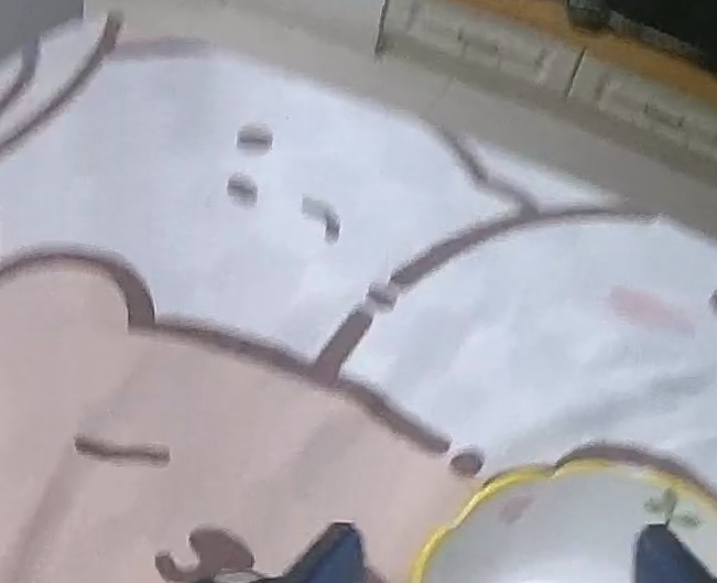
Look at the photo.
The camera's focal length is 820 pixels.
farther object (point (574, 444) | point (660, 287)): point (660, 287)
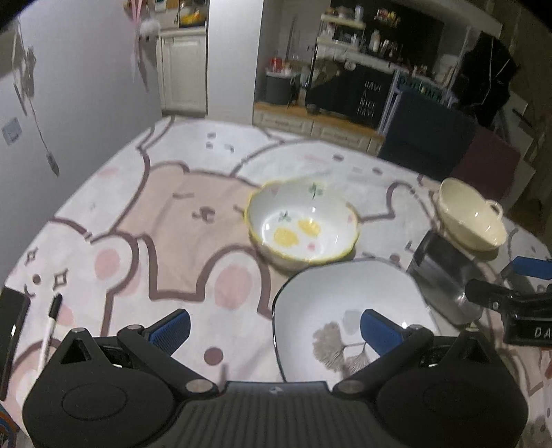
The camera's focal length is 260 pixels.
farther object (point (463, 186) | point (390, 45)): point (390, 45)
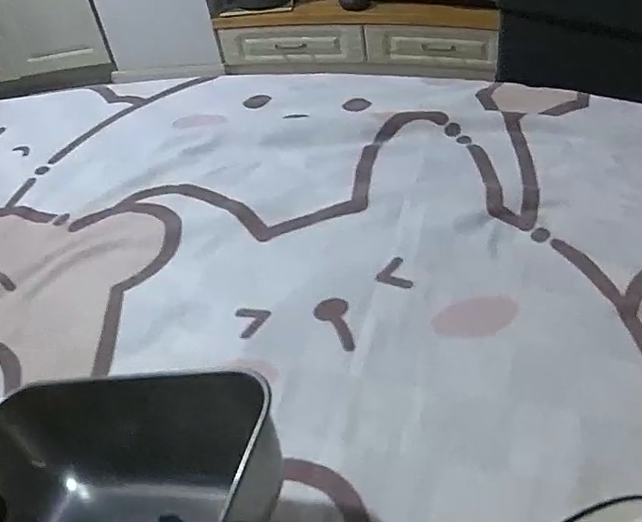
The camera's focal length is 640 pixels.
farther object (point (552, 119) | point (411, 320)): point (552, 119)
